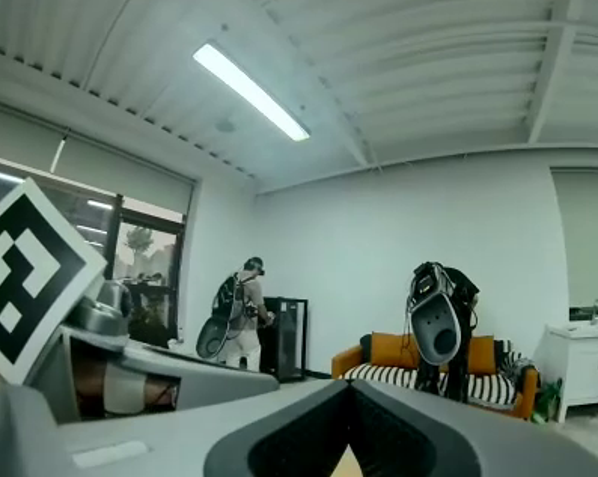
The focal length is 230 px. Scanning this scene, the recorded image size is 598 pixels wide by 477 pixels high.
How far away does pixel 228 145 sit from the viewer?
2.966m

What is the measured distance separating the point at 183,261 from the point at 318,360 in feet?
7.240

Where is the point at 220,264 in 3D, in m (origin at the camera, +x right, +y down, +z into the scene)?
(-1.117, 0.346, 3.255)

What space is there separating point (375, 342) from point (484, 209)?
1828 millimetres

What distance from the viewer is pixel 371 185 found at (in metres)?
2.772

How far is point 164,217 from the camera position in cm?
297.2

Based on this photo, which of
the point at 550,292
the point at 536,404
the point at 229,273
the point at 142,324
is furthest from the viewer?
the point at 229,273

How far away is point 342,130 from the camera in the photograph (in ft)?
7.138

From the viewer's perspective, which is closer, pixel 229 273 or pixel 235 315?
pixel 235 315

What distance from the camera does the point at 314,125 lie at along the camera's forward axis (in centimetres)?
243.4

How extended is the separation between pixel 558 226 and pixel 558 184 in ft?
1.778

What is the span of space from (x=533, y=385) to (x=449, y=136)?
101.35 inches

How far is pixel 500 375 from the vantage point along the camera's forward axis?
118.8 cm

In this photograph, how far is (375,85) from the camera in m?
1.764

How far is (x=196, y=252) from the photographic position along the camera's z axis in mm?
2998

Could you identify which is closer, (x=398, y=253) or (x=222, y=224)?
(x=398, y=253)

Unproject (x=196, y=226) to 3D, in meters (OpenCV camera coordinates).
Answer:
(-1.358, -0.174, 3.035)

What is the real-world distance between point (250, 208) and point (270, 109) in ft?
7.051

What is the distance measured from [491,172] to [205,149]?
3560 millimetres

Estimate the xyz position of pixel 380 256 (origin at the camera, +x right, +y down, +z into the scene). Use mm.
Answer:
(923, 198, 2484)

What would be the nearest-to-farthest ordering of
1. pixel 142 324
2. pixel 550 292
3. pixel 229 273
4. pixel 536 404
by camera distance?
pixel 536 404 < pixel 550 292 < pixel 142 324 < pixel 229 273

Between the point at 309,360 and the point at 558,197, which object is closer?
the point at 558,197

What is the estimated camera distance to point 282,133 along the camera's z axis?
2.641m
